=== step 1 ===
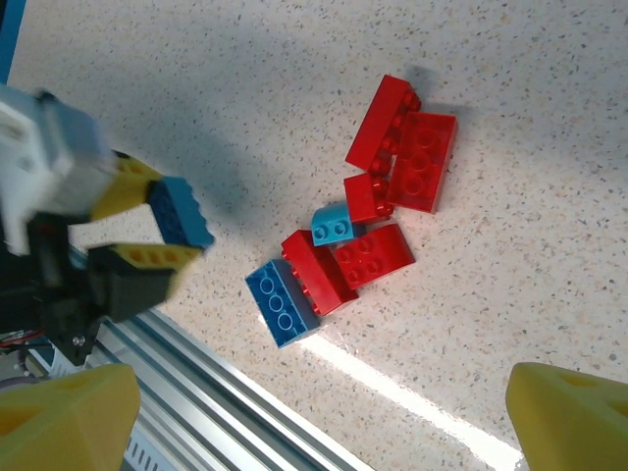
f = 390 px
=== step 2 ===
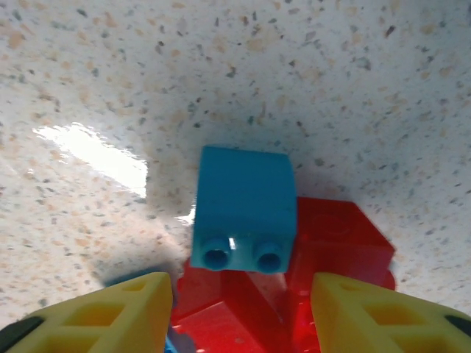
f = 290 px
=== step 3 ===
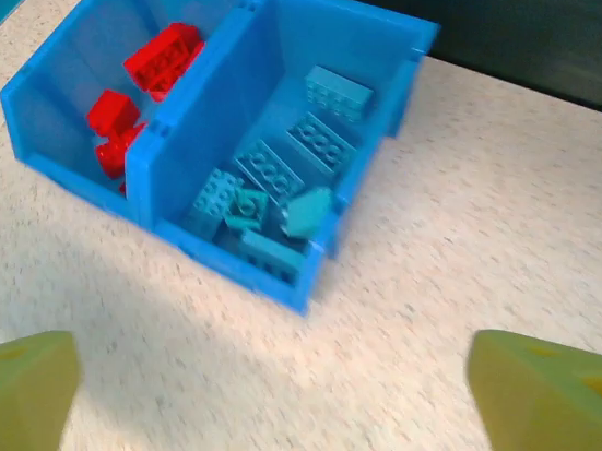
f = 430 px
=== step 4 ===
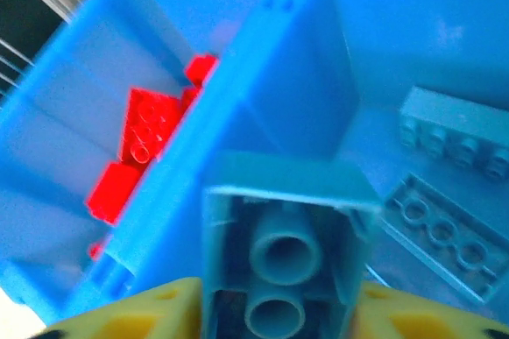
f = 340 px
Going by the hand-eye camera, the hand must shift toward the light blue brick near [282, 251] up.
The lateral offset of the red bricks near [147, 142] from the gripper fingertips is 90 millimetres left.
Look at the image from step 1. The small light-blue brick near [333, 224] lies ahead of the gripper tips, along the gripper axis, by 182 millimetres.
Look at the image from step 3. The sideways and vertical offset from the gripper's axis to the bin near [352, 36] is 72 millimetres right and 31 millimetres up.
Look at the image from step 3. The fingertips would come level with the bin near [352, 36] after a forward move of 324 millimetres.
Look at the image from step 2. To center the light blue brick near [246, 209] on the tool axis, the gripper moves 2 millimetres right and 26 millimetres up.
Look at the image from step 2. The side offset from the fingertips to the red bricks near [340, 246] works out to 30 millimetres right.
